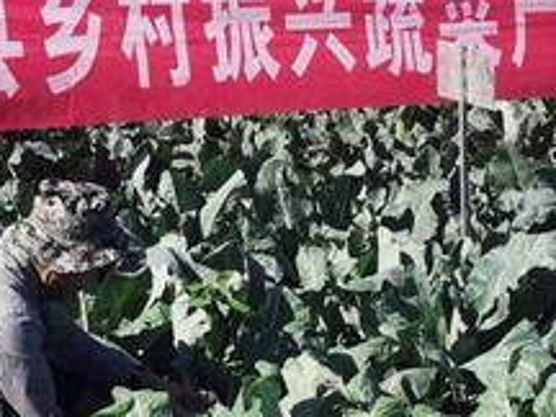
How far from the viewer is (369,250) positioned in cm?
510

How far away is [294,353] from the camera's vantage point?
444 centimetres

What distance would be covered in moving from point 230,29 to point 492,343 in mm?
2621

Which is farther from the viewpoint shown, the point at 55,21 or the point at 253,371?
the point at 55,21

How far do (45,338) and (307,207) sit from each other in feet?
6.75

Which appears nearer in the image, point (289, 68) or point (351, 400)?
point (351, 400)

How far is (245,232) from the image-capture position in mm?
5302

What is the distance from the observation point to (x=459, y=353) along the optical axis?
170 inches

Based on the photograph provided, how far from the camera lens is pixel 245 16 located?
22.2 ft

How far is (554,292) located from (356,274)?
2.07 ft

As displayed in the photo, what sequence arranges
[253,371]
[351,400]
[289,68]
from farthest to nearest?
1. [289,68]
2. [253,371]
3. [351,400]

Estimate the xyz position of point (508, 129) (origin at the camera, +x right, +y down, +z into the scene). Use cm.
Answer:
(105, -36, 703)

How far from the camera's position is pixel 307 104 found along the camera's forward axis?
270 inches

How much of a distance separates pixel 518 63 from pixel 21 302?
4.00 meters

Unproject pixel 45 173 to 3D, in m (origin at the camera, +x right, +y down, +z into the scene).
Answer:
(-1.09, -0.16, 7.30)

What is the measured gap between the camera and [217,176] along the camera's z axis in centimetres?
598

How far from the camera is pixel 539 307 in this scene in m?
4.80

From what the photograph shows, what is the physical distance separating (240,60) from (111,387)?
2891mm

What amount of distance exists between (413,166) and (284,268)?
5.67ft

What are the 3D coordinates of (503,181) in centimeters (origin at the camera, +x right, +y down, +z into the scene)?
(88, -10, 601)

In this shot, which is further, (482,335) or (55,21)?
(55,21)

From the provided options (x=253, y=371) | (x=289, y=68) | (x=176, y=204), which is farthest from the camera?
(x=289, y=68)

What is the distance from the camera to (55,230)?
12.0 ft
